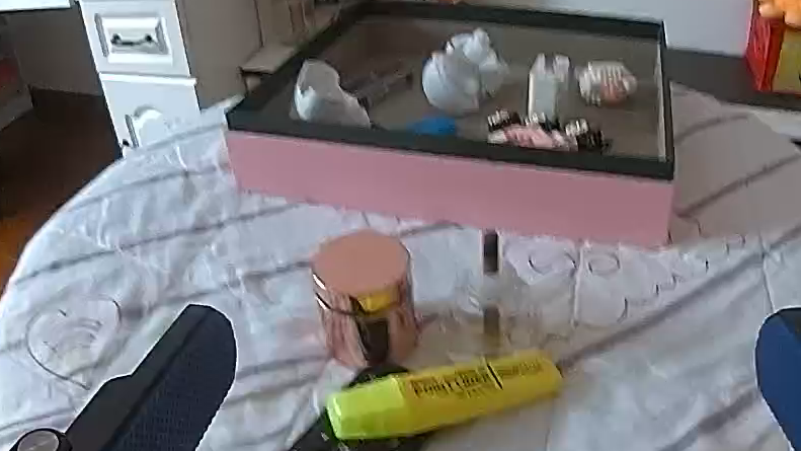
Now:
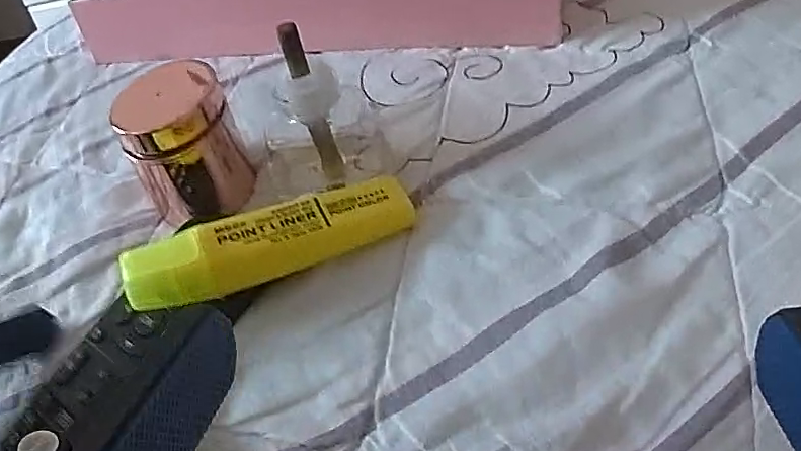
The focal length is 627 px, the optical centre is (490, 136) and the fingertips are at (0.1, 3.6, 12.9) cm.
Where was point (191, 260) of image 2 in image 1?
[396, 406]
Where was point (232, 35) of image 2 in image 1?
[379, 197]
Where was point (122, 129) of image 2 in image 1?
[323, 283]
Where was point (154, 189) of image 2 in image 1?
[335, 334]
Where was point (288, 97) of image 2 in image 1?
[477, 287]
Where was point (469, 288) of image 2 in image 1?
[603, 442]
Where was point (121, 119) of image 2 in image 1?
[323, 275]
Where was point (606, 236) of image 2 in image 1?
[702, 411]
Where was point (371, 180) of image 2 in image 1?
[524, 352]
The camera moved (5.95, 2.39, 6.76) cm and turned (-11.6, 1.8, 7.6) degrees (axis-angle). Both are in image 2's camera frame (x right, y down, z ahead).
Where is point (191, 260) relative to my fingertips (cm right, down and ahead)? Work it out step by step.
In image 1: (396, 406)
Lens distortion: too large to triangulate
Depth by eye ≈ 17.8 cm
Right of the camera ≈ -9.4 cm
Down from the camera ≈ 3.9 cm
Offset = (right, down, depth) - fingertips = (-9.4, 3.9, 17.8) - (0.1, 3.6, 12.9) = (-9.5, 0.3, 4.9) cm
Between the fingers? no
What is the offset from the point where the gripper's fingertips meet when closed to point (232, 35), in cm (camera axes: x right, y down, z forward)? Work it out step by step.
In image 1: (379, 197)
Lens distortion: too large to triangulate
Depth by eye ≈ 30.5 cm
Right of the camera ≈ -13.5 cm
Down from the camera ≈ -5.2 cm
Offset = (right, down, depth) - fingertips = (-13.5, -5.2, 30.5) - (0.1, 3.6, 12.9) = (-13.6, -8.8, 17.6) cm
Between the fingers? no
